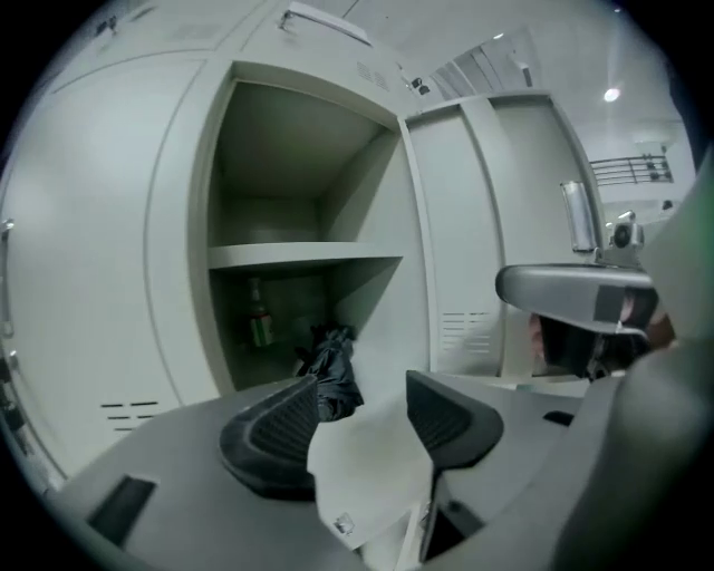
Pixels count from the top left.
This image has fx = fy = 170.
**Question:** From where this photo was taken, how far away is the small green bottle located at (259, 320) (cm)?
**Answer:** About 38.9 cm.

**Question:** distance from camera to the spot at (442, 178) (cm)?
**Answer:** Approximately 19.8 cm.

**Question:** dist the spot at (399, 288) to the small green bottle located at (259, 320) (cm)?
**Answer:** Around 35.0 cm.

**Question:** distance from camera to the spot at (365, 222) (cm)?
**Answer:** It's roughly 34.1 cm from the lens.

**Question:** distance from camera to the spot at (453, 268) (cm)?
**Answer:** Its depth is about 21.1 cm.

**Question:** Estimate how far from the lens the spot at (290, 348) is. (in cm)
**Answer:** Around 49.4 cm.

